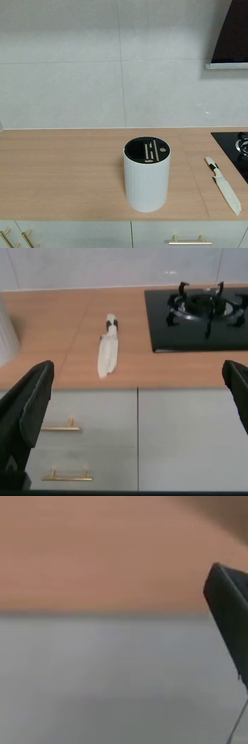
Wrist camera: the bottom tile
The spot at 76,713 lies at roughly 58 cm from the camera.
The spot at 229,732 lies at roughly 64 cm from the camera.
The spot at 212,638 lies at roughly 51 cm from the camera.
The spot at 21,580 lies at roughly 44 cm from the camera.
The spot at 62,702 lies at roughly 56 cm from the camera.
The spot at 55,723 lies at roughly 59 cm from the camera.
